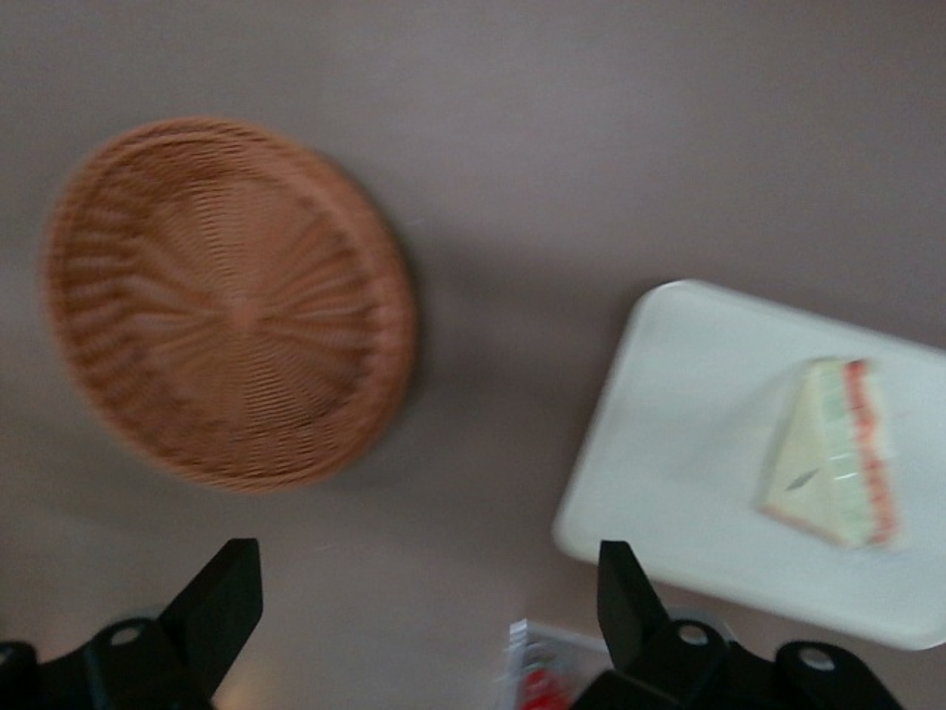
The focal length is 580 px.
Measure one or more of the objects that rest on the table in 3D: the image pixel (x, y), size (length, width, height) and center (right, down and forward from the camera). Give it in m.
- brown wicker basket: [231, 303], [0.284, 0.279, 0.057], [-0.187, -0.033, 0.467] m

